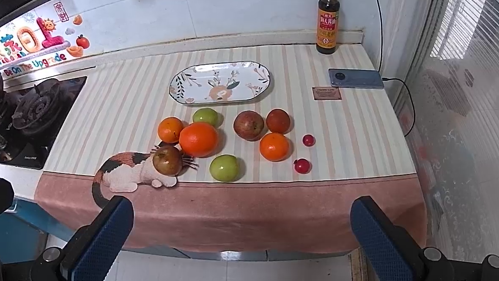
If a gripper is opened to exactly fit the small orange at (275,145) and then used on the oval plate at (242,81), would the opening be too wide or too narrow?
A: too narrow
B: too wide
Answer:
A
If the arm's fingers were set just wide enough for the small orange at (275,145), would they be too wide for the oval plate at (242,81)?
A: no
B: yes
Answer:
A
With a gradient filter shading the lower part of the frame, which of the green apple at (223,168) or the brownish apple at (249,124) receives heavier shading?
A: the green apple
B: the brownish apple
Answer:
A
